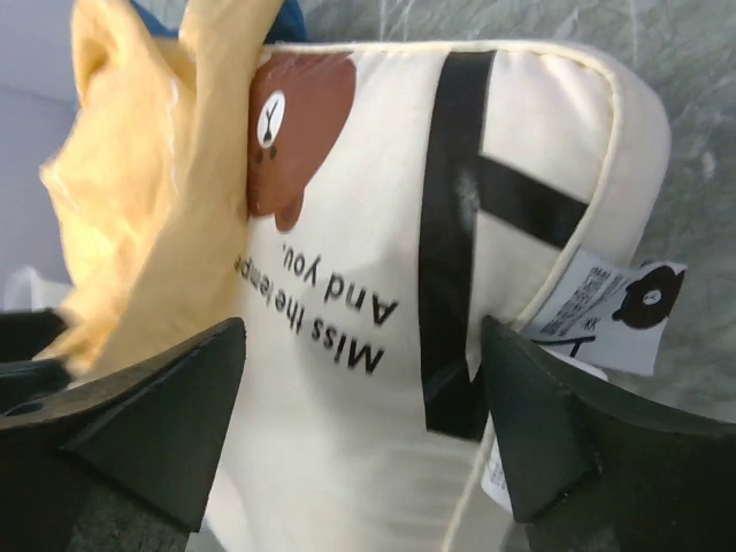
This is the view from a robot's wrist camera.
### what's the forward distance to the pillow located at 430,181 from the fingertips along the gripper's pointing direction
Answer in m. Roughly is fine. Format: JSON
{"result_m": 0.03}

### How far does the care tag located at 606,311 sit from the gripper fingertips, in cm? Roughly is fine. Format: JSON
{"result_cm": 7}

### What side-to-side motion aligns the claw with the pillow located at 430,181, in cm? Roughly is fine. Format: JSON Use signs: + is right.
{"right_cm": 2}

